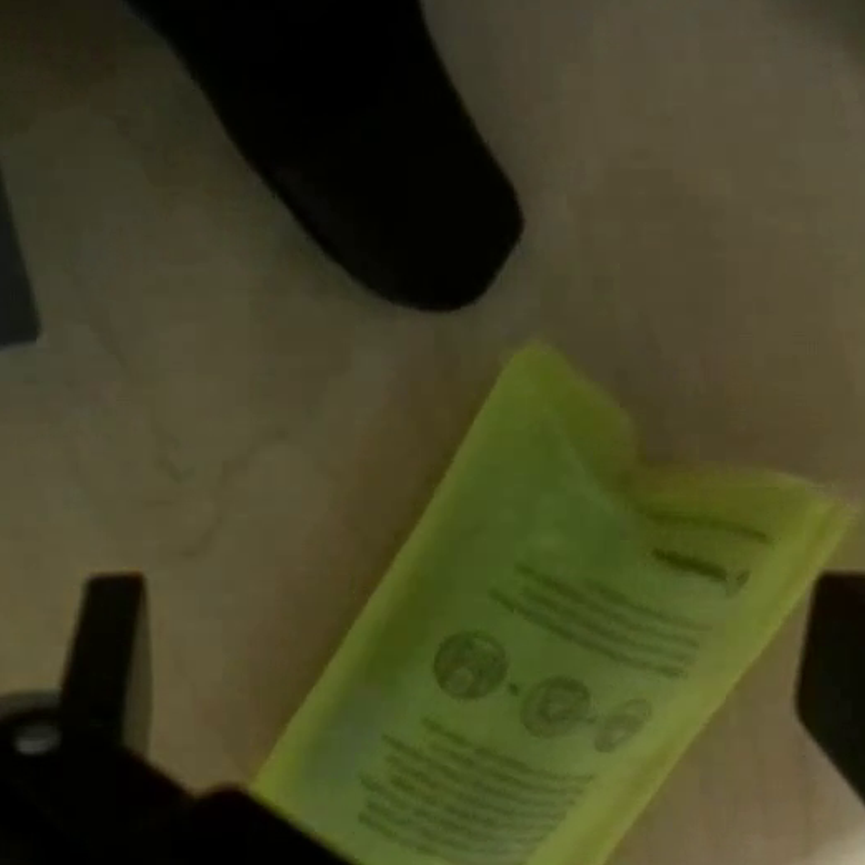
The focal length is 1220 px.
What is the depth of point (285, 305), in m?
0.169
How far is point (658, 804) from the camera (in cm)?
20.0
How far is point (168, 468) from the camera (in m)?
0.176
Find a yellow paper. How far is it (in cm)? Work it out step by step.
Pixel: (599, 577)
Edges: (396, 560), (691, 739)
Size in pixels = √((691 − 396)² + (739 − 560)²) = 345 px
Actual size ≈ 5.5 cm
Distance = focal length × actual size / size in pixels = 1220 × 5.5 / 345 = 19.4 cm
